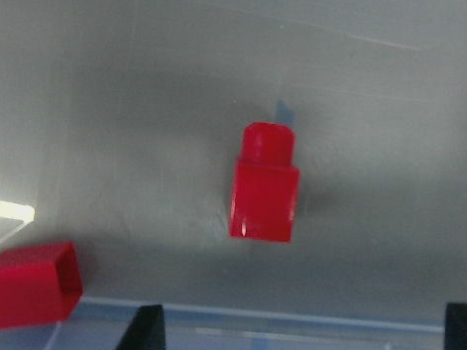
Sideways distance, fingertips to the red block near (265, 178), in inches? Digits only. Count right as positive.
-0.6
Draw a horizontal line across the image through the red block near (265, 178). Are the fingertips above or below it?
below
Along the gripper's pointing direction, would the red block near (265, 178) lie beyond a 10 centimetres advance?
no
